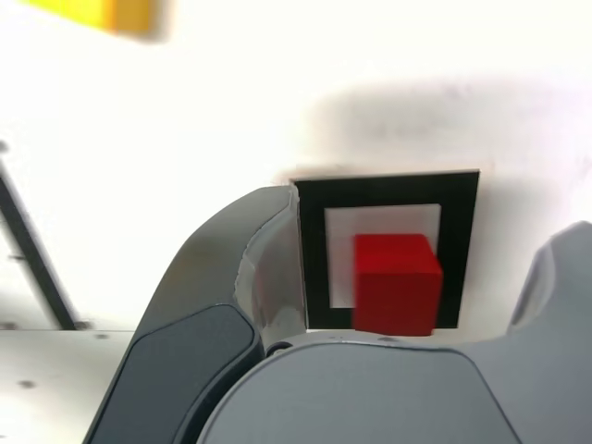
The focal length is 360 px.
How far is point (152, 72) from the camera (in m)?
0.179
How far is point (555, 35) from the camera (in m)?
0.154
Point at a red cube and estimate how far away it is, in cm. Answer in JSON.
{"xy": [398, 281], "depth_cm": 17.5}
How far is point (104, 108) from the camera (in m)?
0.190
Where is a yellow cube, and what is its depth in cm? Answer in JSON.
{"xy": [118, 16], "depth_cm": 13.9}
